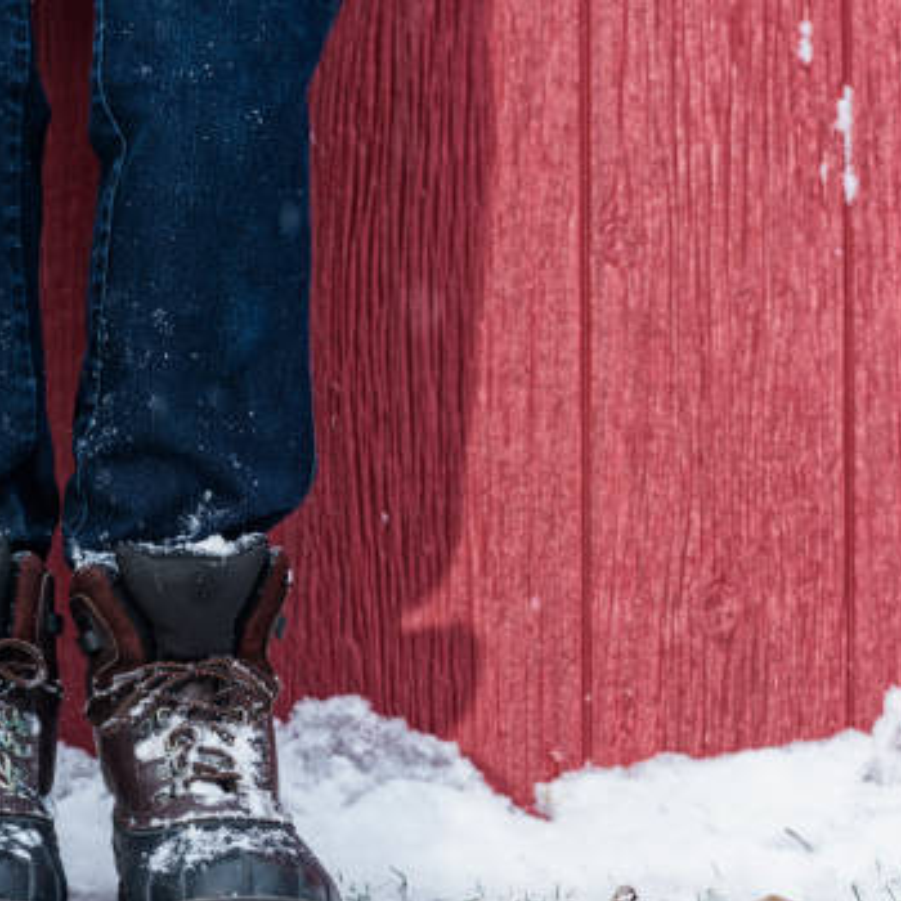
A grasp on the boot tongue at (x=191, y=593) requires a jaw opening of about 7.0 cm.
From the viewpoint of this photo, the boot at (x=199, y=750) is 117.4 cm away.
